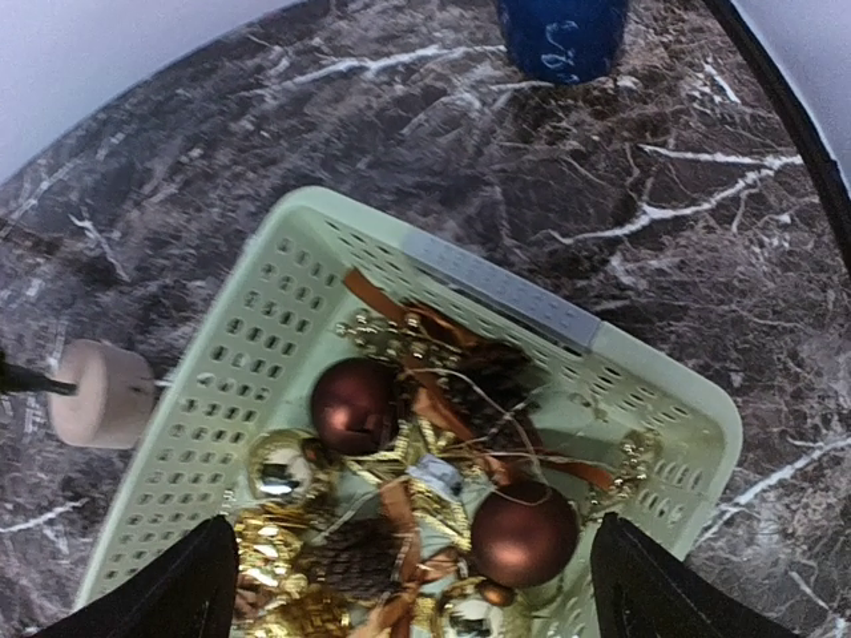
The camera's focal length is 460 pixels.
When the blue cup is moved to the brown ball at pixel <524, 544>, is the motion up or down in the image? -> down
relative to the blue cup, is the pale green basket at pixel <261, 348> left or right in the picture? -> left
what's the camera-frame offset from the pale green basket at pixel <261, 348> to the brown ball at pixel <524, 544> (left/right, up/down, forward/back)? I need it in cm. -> 12.2 cm right / 7.7 cm down / 5.6 cm back
